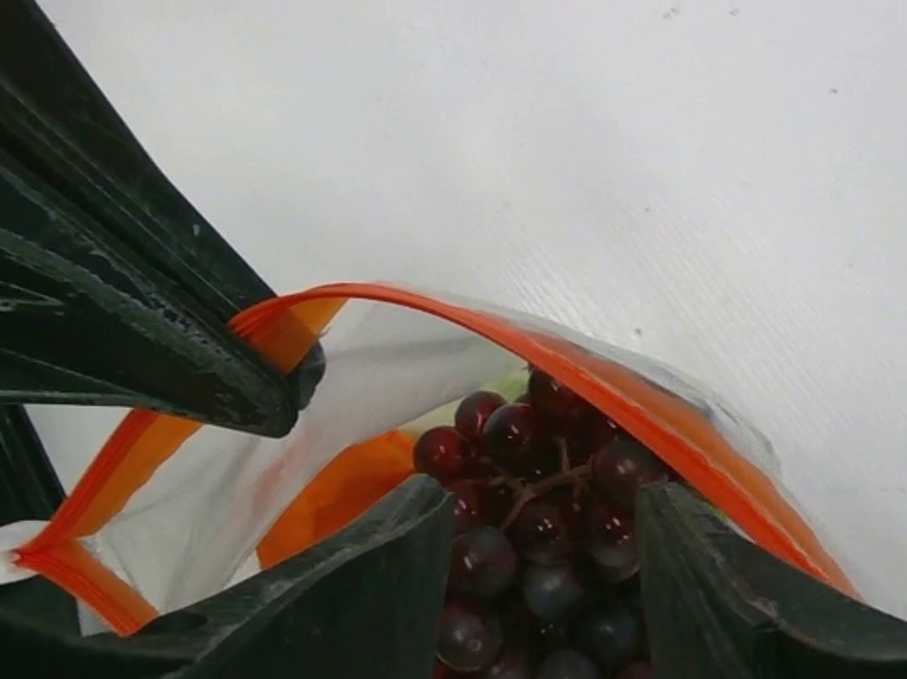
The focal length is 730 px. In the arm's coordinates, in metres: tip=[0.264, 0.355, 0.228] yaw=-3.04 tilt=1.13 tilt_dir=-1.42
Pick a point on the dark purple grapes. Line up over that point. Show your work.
Dark purple grapes: at (536, 572)
Going straight down, the gripper lands at: (587, 548)
Gap right in the picture ≈ -0.009 m
Gap up in the picture ≈ -0.014 m
Picture right, in the arm's axes = (cos(yaw), sin(yaw)) = (cos(-3.04), sin(-3.04)) = (-0.995, -0.101)
Picture up, in the arm's axes = (-sin(yaw), cos(yaw)) = (0.101, -0.995)
Move = gap right × picture right + gap up × picture up = -0.009 × (-0.995, -0.101) + (-0.014) × (0.101, -0.995) = (0.008, 0.015) m
Goal = tip + move = (0.264, 0.355) + (0.008, 0.015) = (0.272, 0.370) m
Length of the move = √(0.008² + 0.015²) = 0.017 m
Already lined up (within 0.02 m)? 0.017 < 0.02, so yes
